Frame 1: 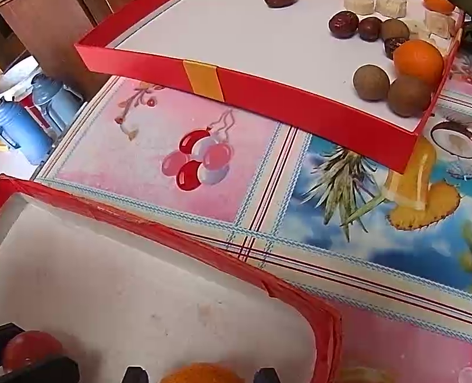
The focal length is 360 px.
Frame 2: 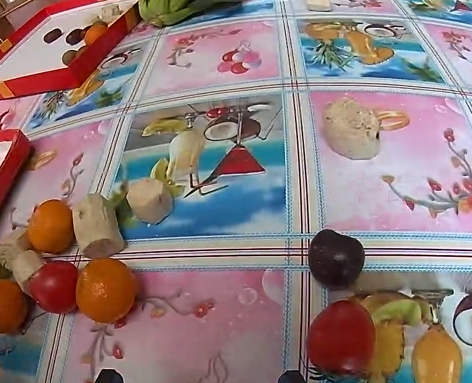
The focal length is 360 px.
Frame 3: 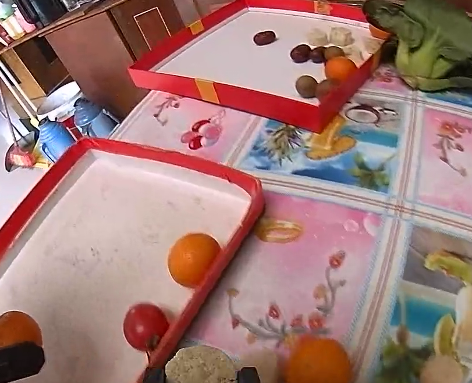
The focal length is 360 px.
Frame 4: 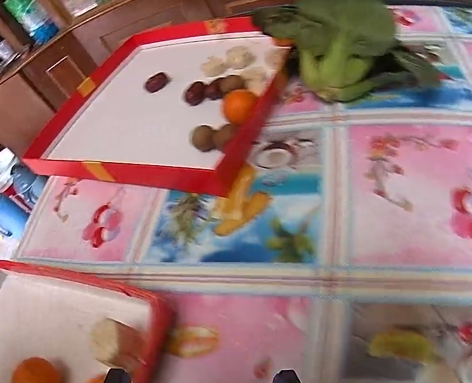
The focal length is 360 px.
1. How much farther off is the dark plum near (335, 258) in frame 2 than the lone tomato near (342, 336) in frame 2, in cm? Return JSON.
{"result_cm": 2.7}
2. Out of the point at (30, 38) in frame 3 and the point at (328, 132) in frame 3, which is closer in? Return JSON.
{"result": "point at (328, 132) in frame 3"}
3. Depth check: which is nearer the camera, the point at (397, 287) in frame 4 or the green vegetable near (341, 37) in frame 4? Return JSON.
{"result": "point at (397, 287) in frame 4"}
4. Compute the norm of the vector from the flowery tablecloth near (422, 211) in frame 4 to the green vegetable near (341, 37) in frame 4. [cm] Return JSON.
{"result_cm": 14.9}
